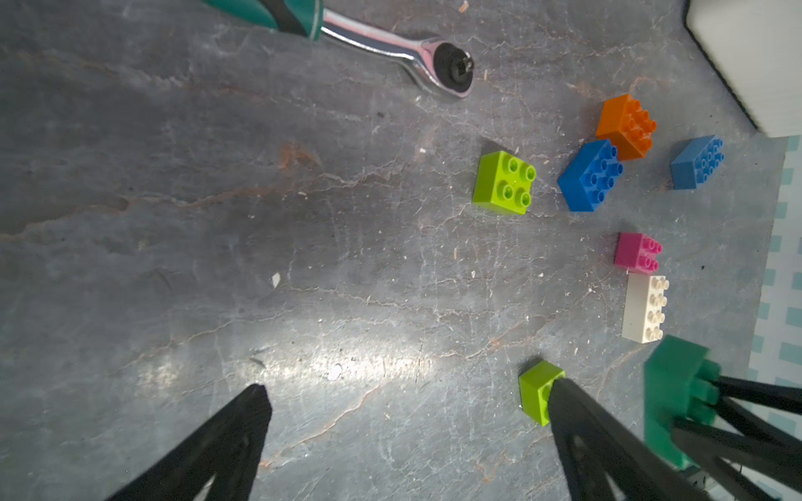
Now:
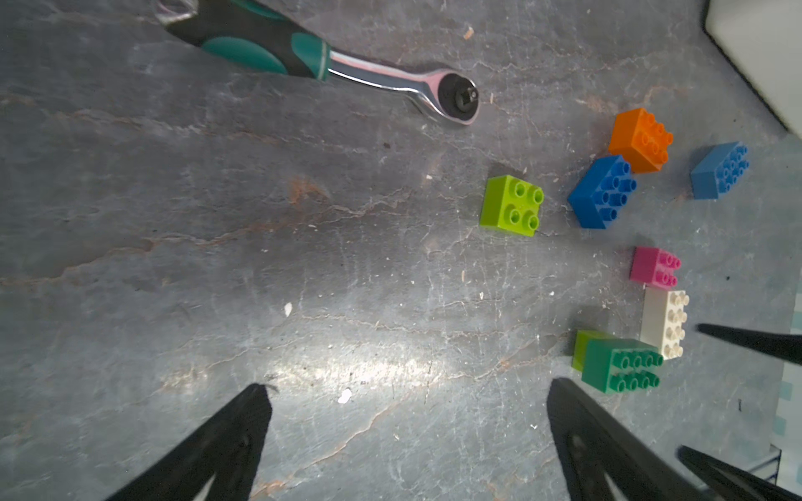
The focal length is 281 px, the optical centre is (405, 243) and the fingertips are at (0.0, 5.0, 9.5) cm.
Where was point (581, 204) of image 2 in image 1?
[570, 186]
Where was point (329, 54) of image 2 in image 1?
[322, 12]
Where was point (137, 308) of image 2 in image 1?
[110, 272]
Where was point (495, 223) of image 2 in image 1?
[488, 199]
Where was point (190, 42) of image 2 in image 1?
out of view
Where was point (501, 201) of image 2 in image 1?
[494, 176]
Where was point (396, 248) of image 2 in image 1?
[388, 221]
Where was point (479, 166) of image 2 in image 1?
[472, 143]
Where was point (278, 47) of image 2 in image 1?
out of view
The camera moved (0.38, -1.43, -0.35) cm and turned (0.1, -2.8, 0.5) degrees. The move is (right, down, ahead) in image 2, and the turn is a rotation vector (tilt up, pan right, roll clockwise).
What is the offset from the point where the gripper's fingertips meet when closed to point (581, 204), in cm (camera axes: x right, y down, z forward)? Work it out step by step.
In image 1: (570, 186)
Lens distortion: small, but non-square pixels can throw off triangulation
Depth by eye: about 22.2 cm
Right of the camera: about 14.0 cm
Down from the camera: about -2.9 cm
From the fingertips = (right, down, depth) - fingertips = (14.0, -2.9, 22.2) - (0.0, 5.0, 9.5) = (14.0, -7.9, 12.7) cm
Would the fingertips close on that exact spot? no
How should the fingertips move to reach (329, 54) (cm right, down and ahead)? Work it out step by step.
In image 1: (322, 12)
Lens distortion: small
With the camera's turn undone = (322, 12) rotated by (-0.1, 2.8, -0.5) degrees = (335, 17)
Disparity in y = 17 - 54 = -37 px
Pixels from centre = 17 - 243 = -226 px
Depth = (focal length * move down - pixels from centre * move ahead) / disparity = (281 * (-1.43) - (-226) * (-0.35)) / (-37) = (-401.83 - 79.1) / (-37) = -480.93 / (-37) = 13.0 cm
Right of the camera: about -3.5 cm
Down from the camera: about -8.2 cm
From the fingertips = (right, down, depth) - fingertips = (-3.5, -8.2, 13.0) - (0.0, 5.0, 9.5) = (-3.5, -13.2, 3.5) cm
Would the fingertips close on that exact spot? no
